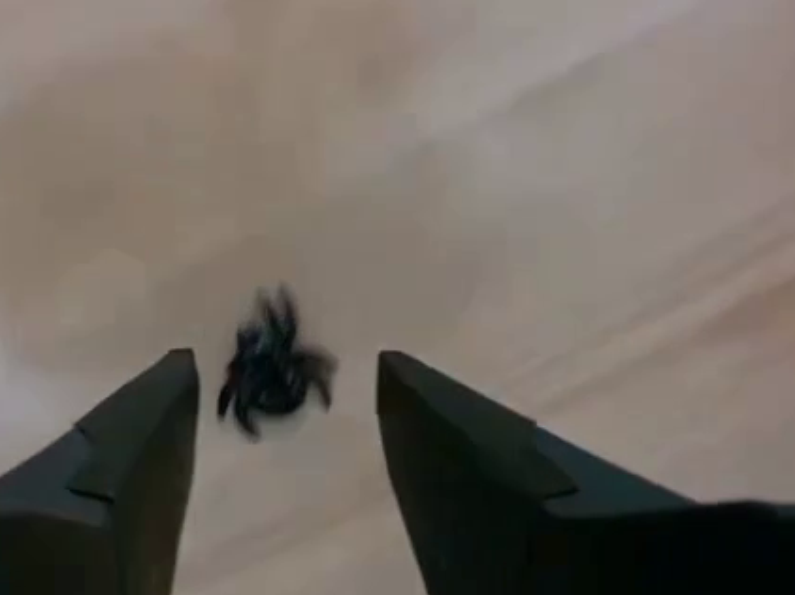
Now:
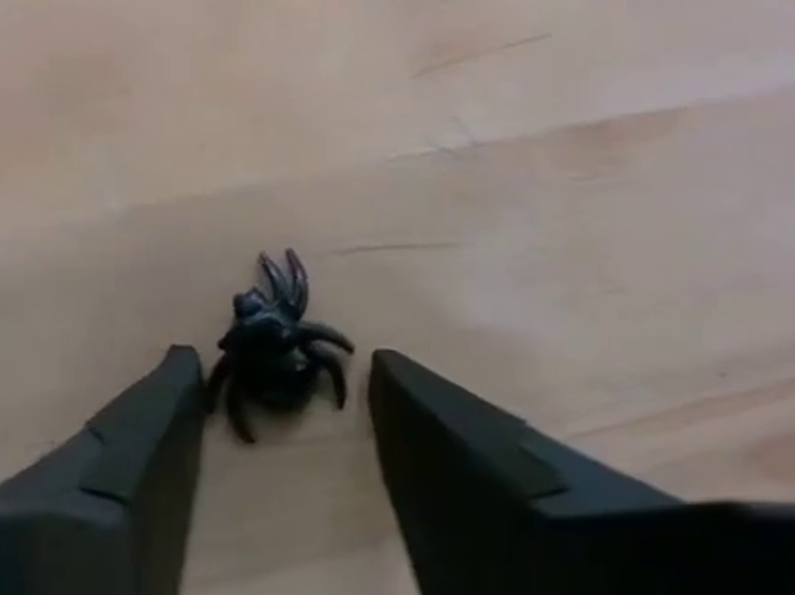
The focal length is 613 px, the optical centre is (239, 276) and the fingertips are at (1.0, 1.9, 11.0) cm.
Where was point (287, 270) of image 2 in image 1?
[280, 300]
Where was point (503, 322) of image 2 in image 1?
[474, 294]
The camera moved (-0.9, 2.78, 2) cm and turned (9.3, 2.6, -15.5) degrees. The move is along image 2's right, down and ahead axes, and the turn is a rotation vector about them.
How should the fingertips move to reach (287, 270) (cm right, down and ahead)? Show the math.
Same point in image 1: (280, 300)
Lens distortion: small
Without the rotation = (280, 300) rotated by (-9.3, -2.6, 15.5) degrees = (231, 406)
Disparity in y = 406 - 270 = 136 px
Pixels from centre = 406 - 276 = 130 px
Depth = (focal length * move down - pixels from centre * move ahead) / disparity = (613 * 2.78 - 130 * 2) / 136 = (1704.14 - 260) / 136 = 1444.14 / 136 = 10.6 cm
Right of the camera = (x - centre x) * depth / focal length = (287 - 239) * 10.6 / 613 = 0.8 cm
Down from the camera = (y - centre y) * depth / focal length = (270 - 276) * 10.6 / 613 = -0.1 cm
From the fingertips = (right, down, depth) - fingertips = (0.8, -0.1, 10.6) - (1.0, 1.9, 11.0) = (-0.2, -2.0, -0.4) cm
Between the fingers? no
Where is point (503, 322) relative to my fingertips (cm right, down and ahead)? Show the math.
Same point in image 1: (474, 294)
Lens distortion: small
Without the rotation = (474, 294) rotated by (-9.3, -2.6, 15.5) degrees = (422, 452)
Disparity in y = 452 - 322 = 130 px
Pixels from centre = 452 - 276 = 176 px
Depth = (focal length * move down - pixels from centre * move ahead) / disparity = (613 * 2.78 - 176 * 2) / 130 = (1704.14 - 352) / 130 = 1352.14 / 130 = 10.4 cm
Right of the camera = (x - centre x) * depth / focal length = (503 - 239) * 10.4 / 613 = 4.5 cm
Down from the camera = (y - centre y) * depth / focal length = (322 - 276) * 10.4 / 613 = 0.8 cm
From the fingertips = (right, down, depth) - fingertips = (4.5, 0.8, 10.4) - (1.0, 1.9, 11.0) = (3.5, -1.1, -0.6) cm
Between the fingers? maybe
